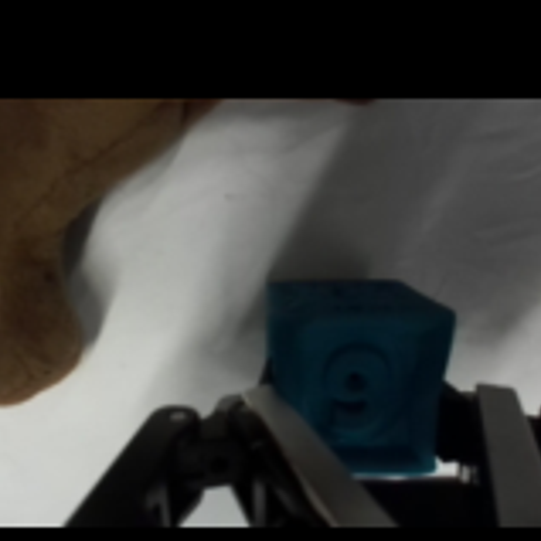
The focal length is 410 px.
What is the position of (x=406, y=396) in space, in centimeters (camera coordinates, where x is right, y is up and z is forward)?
(4.2, -3.9, 12.5)

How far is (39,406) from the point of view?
0.592ft

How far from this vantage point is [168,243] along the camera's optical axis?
17.5cm

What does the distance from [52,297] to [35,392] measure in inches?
1.32

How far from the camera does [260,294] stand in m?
0.179

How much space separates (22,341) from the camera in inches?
5.11

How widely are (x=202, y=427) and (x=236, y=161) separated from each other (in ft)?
0.357

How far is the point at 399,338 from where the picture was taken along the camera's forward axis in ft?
0.401

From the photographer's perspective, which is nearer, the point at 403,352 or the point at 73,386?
the point at 403,352

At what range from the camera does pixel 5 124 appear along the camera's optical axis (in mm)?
121

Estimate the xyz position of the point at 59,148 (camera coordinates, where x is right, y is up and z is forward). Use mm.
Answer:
(-62, 36, 124)

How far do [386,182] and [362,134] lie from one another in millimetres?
21

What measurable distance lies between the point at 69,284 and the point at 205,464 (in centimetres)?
11.2

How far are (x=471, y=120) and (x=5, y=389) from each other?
0.655 ft

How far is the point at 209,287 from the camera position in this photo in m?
0.178

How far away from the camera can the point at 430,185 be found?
0.583 feet

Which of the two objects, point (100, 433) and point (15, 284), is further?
point (100, 433)

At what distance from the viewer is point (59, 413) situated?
18.1cm

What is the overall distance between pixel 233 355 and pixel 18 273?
9.0 centimetres

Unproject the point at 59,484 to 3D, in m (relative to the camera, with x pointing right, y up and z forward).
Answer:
(-0.102, -0.103, 0.185)

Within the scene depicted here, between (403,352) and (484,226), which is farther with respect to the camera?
(484,226)
